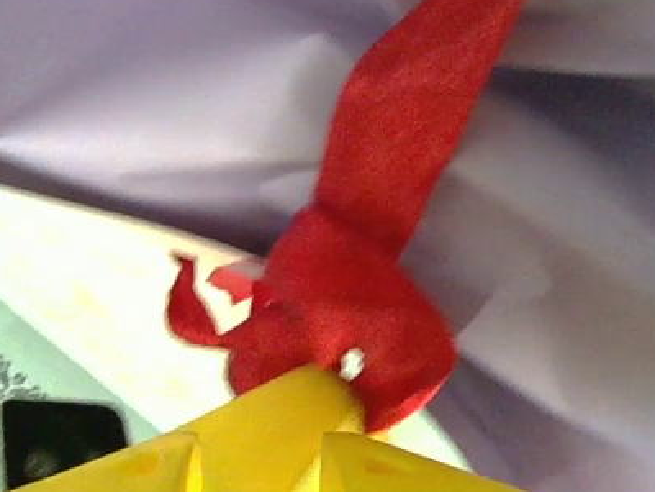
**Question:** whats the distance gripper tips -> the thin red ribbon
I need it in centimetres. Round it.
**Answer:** about 3 cm

